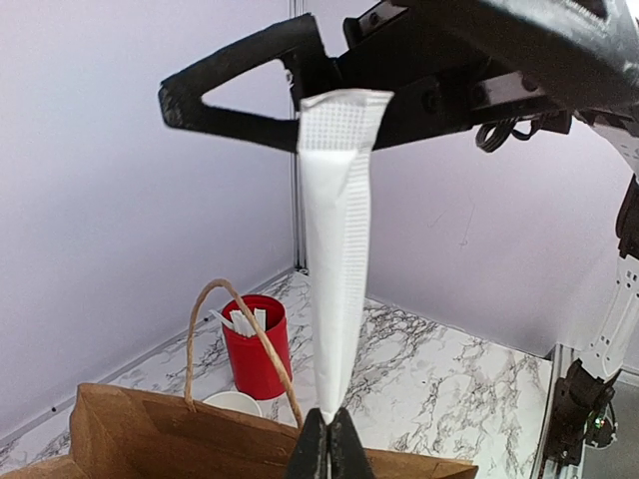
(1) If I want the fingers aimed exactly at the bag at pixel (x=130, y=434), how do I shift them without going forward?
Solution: Correction is 15.0 centimetres left and 12.7 centimetres down.
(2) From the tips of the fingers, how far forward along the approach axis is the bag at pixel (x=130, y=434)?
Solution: Still 5.9 centimetres.
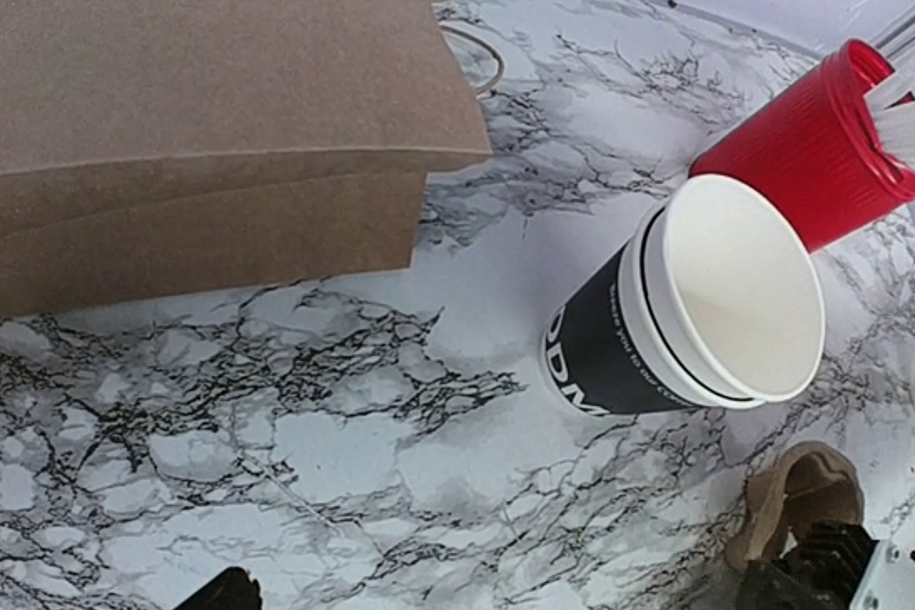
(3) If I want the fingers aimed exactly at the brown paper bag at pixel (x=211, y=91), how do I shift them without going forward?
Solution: Correction is 8.8 centimetres left and 8.6 centimetres up.
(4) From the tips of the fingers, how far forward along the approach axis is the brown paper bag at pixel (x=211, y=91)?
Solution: Still 10.2 centimetres.
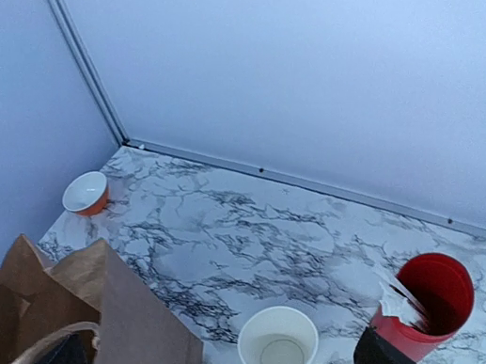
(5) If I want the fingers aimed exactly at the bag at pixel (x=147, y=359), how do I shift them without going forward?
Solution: Correction is 6.4 centimetres left and 16.0 centimetres down.
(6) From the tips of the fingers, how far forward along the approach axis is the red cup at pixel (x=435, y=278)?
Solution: Still 19.6 centimetres.
